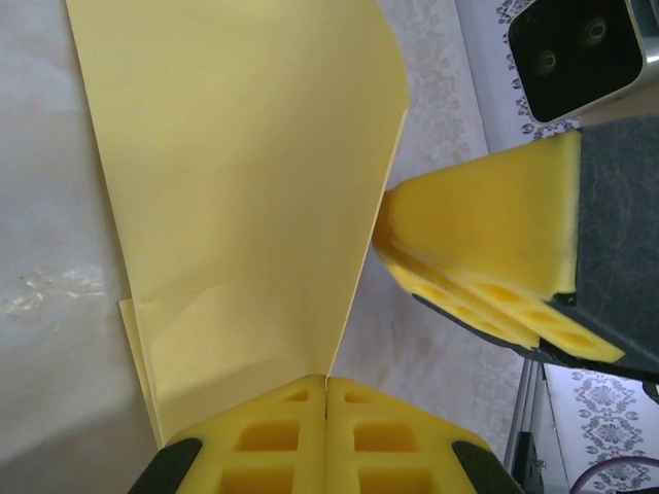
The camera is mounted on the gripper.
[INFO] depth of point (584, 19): 13.0 cm
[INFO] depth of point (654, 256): 7.8 cm
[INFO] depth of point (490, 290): 9.0 cm
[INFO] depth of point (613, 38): 12.5 cm
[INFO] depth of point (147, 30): 10.6 cm
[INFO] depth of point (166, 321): 9.7 cm
